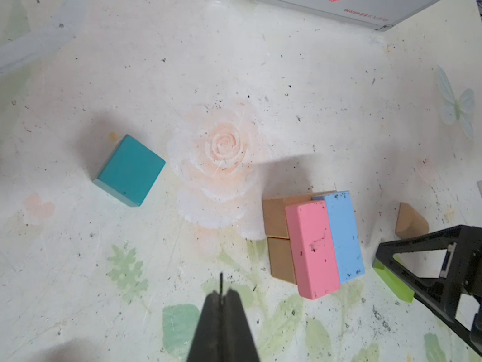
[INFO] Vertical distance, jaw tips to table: 12.5 centimetres
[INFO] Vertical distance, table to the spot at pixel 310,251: 4.4 centimetres
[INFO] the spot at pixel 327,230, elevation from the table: 4.4 centimetres
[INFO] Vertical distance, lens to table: 21.7 centimetres
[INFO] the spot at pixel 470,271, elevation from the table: 9.0 centimetres
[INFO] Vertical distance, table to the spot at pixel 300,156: 0.0 centimetres
